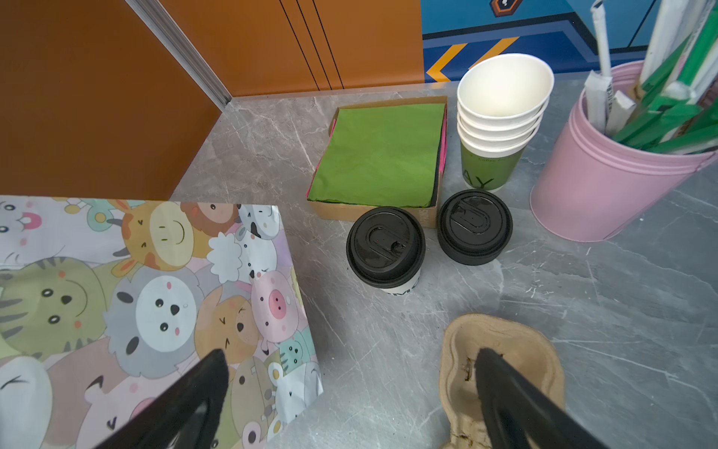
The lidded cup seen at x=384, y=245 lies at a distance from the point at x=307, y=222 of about 0.23 m.
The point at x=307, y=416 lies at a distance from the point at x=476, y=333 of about 0.24 m.
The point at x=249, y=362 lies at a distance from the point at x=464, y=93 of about 0.34 m.
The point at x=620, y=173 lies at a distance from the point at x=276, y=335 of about 0.34 m.
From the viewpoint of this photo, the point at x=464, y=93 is 0.29 m away.
